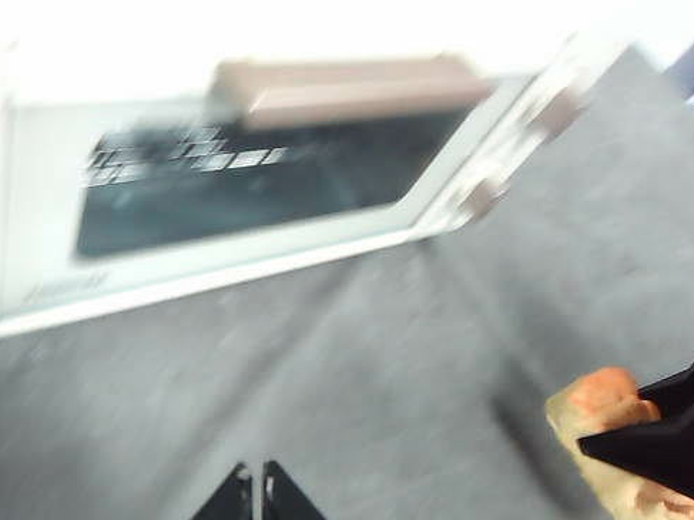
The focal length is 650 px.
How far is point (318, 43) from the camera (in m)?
0.26
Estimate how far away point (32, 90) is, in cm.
21.5
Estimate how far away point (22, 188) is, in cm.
25.3
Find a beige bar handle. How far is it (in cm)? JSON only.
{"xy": [274, 94], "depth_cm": 23.9}
